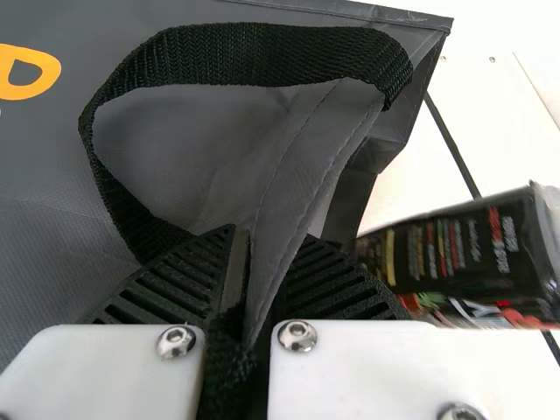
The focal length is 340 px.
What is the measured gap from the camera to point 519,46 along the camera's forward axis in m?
0.67

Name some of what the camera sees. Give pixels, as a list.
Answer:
- black handle [254, 54]

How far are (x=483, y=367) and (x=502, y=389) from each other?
31 millimetres

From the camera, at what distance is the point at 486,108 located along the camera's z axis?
23.05 inches

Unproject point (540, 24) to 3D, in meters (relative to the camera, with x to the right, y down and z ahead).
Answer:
(0.479, -0.331, 0.624)

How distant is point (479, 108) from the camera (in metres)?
0.58

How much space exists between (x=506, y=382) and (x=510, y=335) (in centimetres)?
5.8

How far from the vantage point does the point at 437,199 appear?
0.46m

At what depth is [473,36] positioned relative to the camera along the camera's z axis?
59.5 cm

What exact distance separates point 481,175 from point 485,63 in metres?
0.27

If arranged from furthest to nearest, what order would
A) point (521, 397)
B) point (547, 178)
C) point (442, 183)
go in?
point (547, 178) → point (442, 183) → point (521, 397)

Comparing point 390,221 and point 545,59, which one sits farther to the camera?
point 545,59

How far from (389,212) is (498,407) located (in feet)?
0.81

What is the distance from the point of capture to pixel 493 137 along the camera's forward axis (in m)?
0.56

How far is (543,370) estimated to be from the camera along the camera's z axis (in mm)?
417

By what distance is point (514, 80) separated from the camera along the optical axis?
0.65 meters

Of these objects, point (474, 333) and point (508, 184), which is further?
point (508, 184)

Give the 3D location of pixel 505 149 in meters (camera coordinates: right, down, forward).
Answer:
(0.373, -0.092, 0.560)
